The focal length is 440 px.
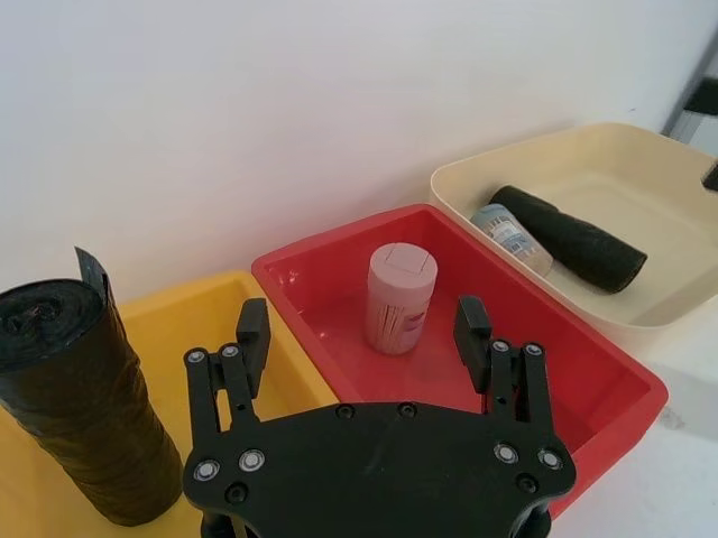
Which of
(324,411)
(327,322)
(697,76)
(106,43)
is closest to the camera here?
(324,411)

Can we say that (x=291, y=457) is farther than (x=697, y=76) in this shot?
No

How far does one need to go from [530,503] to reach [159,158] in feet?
1.00

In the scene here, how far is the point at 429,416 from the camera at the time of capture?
0.383 ft

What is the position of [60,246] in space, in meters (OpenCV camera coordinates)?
(-0.203, -0.017, 0.298)

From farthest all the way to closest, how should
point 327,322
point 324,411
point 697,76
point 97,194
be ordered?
1. point 697,76
2. point 327,322
3. point 97,194
4. point 324,411

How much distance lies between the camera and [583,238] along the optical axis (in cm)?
45.5

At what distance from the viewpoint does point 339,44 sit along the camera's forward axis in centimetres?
34.4

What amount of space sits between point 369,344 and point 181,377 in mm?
155

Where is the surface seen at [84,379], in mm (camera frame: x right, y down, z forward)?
(-106, 42, 169)

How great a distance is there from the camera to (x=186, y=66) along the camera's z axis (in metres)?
0.29

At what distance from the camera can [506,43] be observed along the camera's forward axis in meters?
0.45

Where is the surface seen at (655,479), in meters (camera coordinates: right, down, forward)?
(0.224, 0.157, 0.329)

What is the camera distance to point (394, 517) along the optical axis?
93 mm

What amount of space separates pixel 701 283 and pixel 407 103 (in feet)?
1.22

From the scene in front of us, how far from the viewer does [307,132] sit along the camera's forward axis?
373 millimetres

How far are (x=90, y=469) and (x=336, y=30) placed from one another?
32.6 cm

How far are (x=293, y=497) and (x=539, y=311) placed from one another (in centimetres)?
28.1

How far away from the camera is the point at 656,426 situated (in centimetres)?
36.4

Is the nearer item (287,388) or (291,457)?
(291,457)

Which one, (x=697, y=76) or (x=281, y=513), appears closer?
(x=281, y=513)

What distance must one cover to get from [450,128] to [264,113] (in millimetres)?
221

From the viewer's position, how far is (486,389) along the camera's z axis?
5.92 inches
